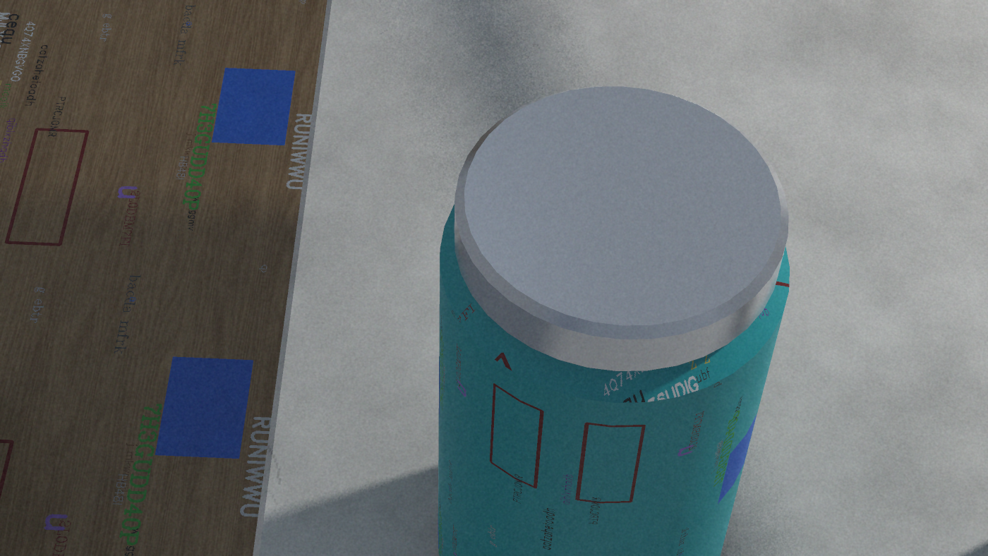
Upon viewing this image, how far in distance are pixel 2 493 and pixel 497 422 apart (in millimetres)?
984

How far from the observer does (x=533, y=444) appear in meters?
0.39

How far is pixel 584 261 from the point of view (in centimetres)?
36.2

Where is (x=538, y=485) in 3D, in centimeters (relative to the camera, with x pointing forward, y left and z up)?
(39.6, -1.0, -4.7)

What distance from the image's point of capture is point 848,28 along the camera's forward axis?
2.051 feet

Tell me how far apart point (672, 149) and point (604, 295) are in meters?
0.04

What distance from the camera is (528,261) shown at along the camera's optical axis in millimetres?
362

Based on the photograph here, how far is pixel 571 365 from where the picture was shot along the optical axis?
1.197 feet

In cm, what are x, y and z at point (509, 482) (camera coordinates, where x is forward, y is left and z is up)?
(40.2, -0.3, -4.7)

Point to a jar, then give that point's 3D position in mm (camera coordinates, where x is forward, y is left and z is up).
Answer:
[605,327], at (352, -22, -10)

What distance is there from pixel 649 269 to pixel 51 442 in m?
1.04

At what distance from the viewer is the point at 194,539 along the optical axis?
1.27m

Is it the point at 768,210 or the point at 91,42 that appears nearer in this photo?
the point at 768,210

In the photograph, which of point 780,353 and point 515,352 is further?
point 780,353

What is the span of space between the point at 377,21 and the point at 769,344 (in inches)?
11.09

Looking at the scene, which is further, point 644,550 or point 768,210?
point 644,550

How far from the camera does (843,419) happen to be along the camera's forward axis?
0.52m

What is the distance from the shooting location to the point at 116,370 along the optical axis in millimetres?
1365
